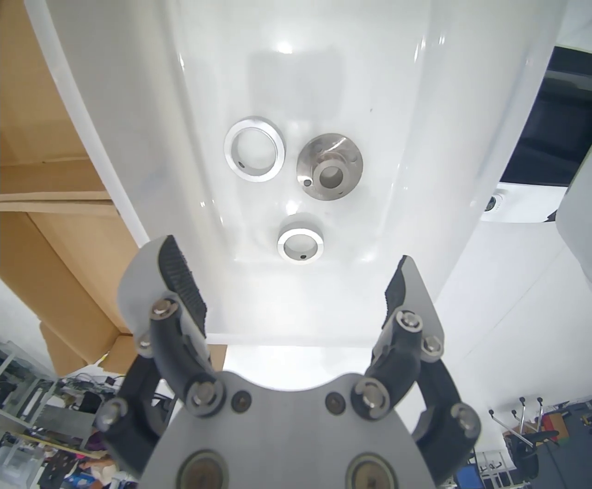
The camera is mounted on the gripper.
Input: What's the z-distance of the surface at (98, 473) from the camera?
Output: 256.5 cm
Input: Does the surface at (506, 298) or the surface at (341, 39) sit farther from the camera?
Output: the surface at (506, 298)
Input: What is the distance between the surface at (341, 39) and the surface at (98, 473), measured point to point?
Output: 477.6 cm
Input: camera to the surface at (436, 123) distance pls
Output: 16.6 cm
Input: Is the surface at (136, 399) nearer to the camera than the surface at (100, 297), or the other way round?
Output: the surface at (136, 399)
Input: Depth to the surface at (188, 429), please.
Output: 5.3 cm
